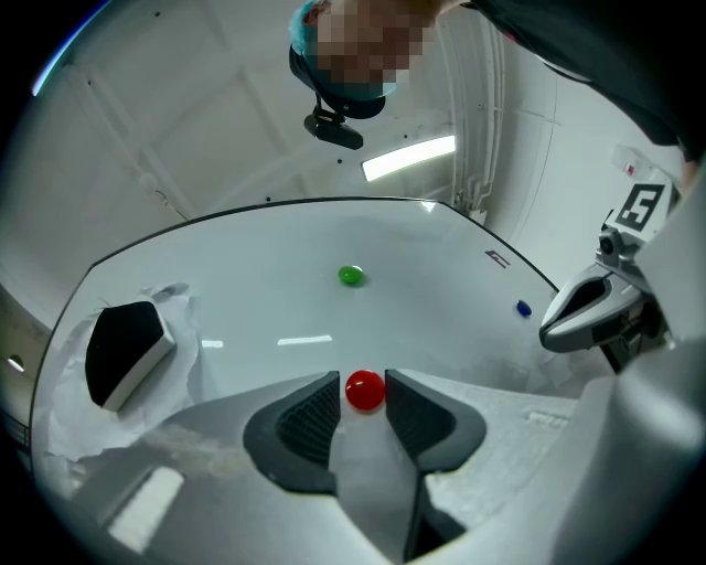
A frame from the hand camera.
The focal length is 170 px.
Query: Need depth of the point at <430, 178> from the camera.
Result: I'd estimate 2.411 m.
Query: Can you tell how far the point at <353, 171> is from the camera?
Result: I'd estimate 2.076 m.
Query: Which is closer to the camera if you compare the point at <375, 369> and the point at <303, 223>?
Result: The point at <375, 369>, I think.
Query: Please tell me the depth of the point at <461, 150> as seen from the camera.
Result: Somewhere near 1.873 m.
